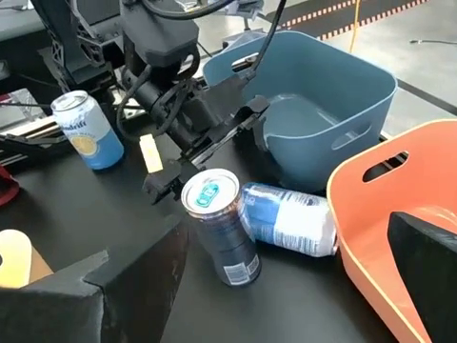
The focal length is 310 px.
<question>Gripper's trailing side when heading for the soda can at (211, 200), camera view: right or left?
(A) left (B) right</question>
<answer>B</answer>
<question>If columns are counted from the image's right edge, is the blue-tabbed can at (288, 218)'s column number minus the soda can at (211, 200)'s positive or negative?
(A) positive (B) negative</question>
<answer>B</answer>
